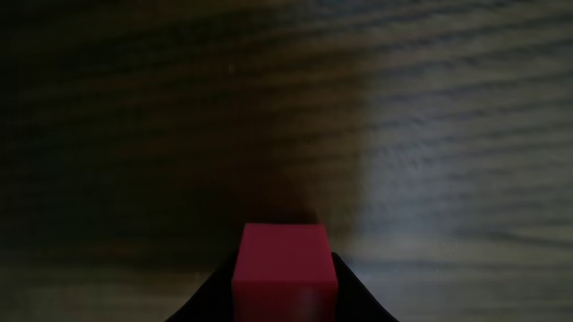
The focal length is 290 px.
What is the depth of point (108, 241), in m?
0.099
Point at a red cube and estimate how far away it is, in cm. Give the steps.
Pixel: (285, 283)
Endpoints: (234, 272), (335, 272)
Span in pixels = 335 - 234 = 101 px
Real span ~ 2.4 cm
Distance = focal length * real span / span in pixels = 290 * 2.4 / 101 = 6.9 cm
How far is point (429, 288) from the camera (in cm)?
11.1
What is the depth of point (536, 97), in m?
0.088
